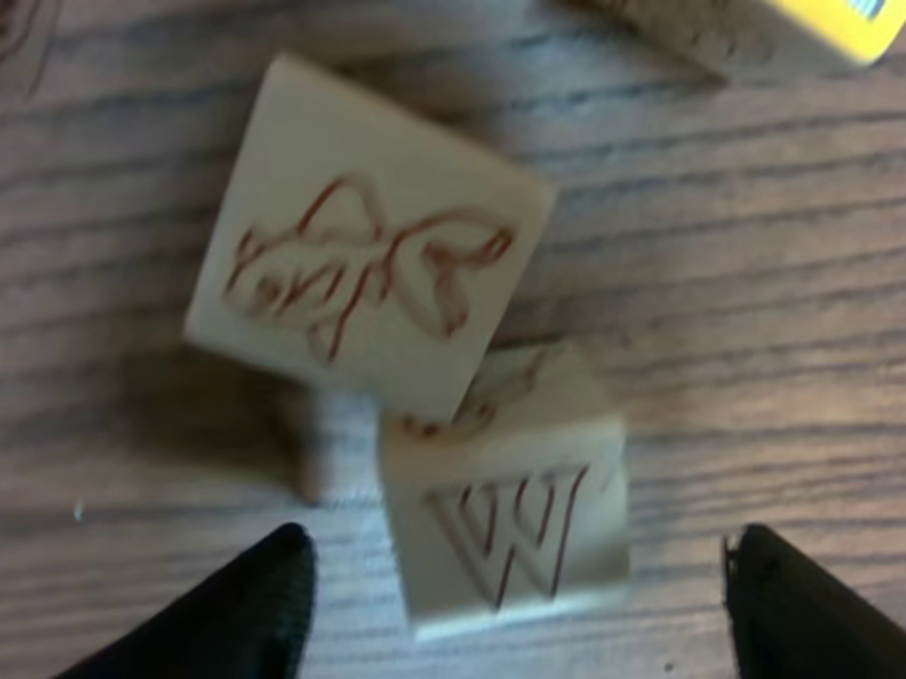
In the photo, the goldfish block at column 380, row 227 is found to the left of the gripper.
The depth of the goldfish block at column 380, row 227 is 6 centimeters.
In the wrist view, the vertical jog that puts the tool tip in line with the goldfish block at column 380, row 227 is 5 centimeters up.
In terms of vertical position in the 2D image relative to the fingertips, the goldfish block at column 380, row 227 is further up.
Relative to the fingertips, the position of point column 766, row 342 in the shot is higher.
